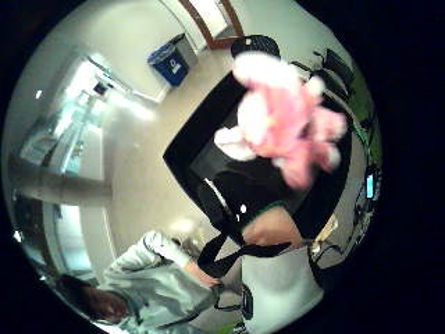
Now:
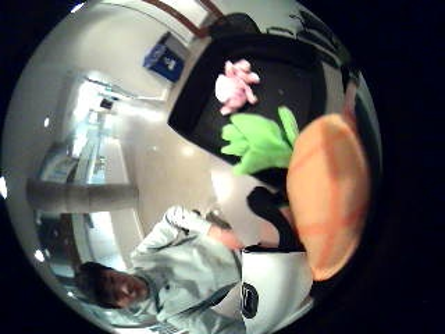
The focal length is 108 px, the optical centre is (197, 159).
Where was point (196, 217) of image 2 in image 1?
[175, 249]
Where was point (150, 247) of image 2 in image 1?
[126, 267]
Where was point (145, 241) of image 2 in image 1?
[119, 260]
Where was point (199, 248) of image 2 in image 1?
[176, 273]
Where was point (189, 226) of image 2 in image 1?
[167, 255]
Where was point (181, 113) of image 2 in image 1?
[182, 145]
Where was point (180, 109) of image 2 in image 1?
[182, 140]
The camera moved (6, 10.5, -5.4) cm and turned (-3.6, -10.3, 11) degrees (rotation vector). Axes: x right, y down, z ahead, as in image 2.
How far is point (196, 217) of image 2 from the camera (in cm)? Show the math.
Match in image 1: (175, 249)
Lens distortion: too large to triangulate
Depth by eye ~ 48.5 cm
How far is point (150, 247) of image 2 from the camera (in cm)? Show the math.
Match in image 1: (126, 267)
Lens distortion: too large to triangulate
Depth by eye ~ 40.8 cm
